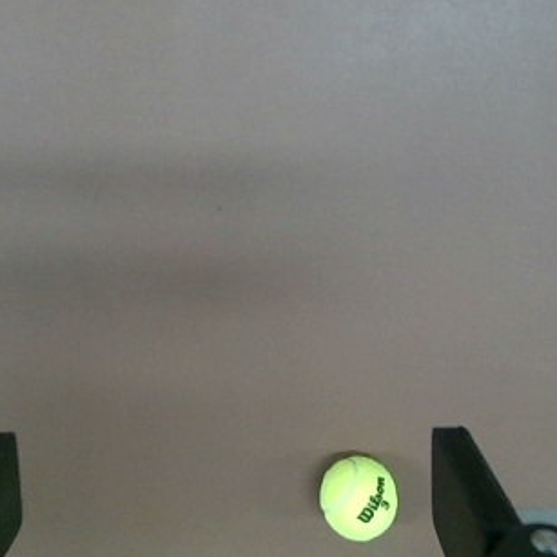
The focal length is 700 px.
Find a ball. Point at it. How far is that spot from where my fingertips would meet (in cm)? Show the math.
Where the fingertips would meet: pixel (226, 440), depth ≈ 16.4 cm
Ball: pixel (356, 498), depth ≈ 59.2 cm
Ahead = object depth − fingertip depth = 59.2 − 16.4 = 42.8 cm
Right of the fingertips ≈ 8.2 cm
Down from the fingertips ≈ 20.6 cm
Distance = √(ahead² + right² + down²) = √(42.8² + 8.2² + 20.6²) = 48.2 cm
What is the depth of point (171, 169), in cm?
61.9
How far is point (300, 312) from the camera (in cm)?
63.1
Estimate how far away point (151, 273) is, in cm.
63.5
